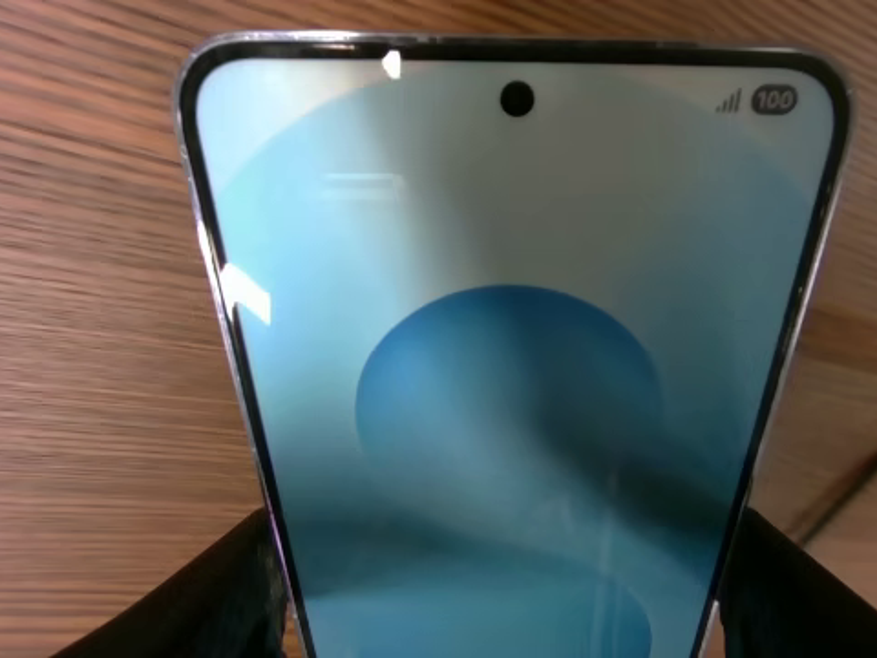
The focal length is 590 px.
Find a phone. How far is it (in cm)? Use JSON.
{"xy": [512, 216], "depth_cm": 6.5}
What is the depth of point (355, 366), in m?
0.073
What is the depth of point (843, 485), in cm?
21.4
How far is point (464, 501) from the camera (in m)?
0.082
